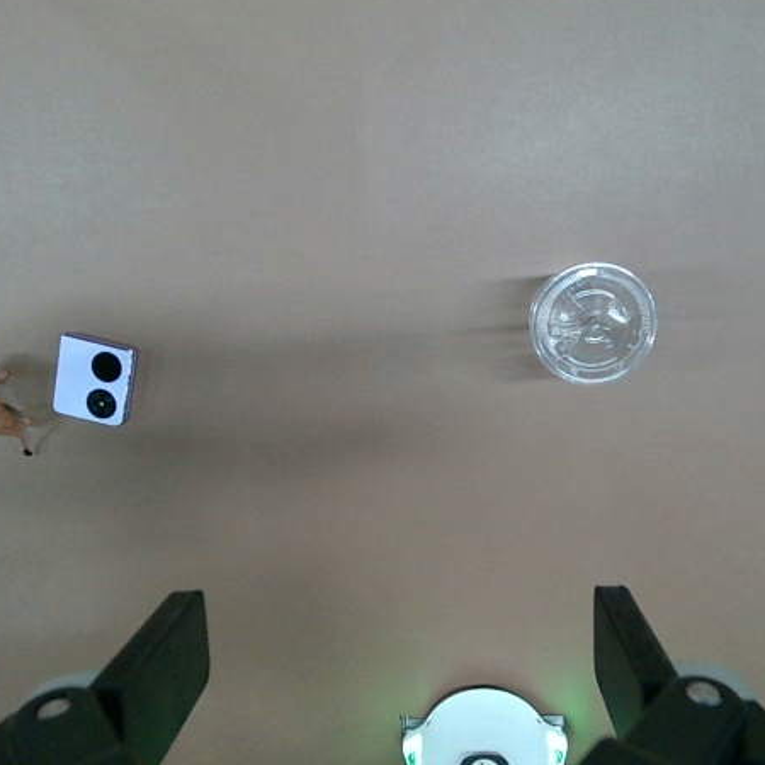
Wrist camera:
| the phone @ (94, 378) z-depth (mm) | 665 |
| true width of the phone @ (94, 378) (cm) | 8.0 |
